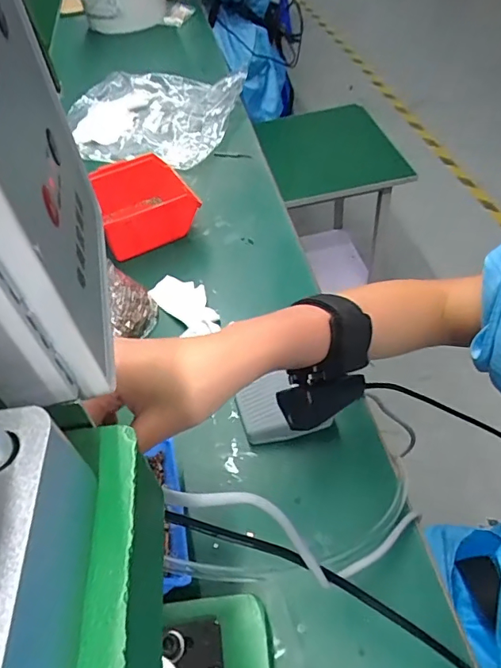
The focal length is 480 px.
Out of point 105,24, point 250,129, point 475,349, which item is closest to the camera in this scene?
point 475,349

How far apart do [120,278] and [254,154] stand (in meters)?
0.345

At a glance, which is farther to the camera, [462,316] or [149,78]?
[149,78]

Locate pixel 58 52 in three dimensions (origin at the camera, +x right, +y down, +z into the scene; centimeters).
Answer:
(-54.3, -79.4, 134.3)

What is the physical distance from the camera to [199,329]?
1.668 feet

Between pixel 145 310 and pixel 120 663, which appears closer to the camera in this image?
pixel 120 663

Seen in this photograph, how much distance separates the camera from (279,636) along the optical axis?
0.338 meters

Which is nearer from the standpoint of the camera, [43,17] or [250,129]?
[250,129]

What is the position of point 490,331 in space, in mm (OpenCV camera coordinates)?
(152, -2, 302)

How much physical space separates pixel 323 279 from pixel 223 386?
1.268 m

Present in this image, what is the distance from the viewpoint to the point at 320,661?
1.083 ft

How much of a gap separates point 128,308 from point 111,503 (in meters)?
0.430

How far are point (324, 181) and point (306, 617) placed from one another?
1.154 m

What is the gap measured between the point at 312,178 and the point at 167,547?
1.149m

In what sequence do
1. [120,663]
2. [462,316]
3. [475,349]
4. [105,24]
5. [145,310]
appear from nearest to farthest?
1. [120,663]
2. [475,349]
3. [462,316]
4. [145,310]
5. [105,24]

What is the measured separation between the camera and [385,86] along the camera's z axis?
2165 millimetres

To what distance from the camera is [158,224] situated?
0.591 meters

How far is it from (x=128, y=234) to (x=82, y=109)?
48.8 centimetres

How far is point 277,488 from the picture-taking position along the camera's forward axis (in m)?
0.415

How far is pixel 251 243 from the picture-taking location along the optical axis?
622mm

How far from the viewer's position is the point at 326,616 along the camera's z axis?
343 mm

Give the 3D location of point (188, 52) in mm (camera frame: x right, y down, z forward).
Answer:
(-152, -686, 1160)

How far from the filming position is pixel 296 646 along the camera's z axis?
1.099 ft
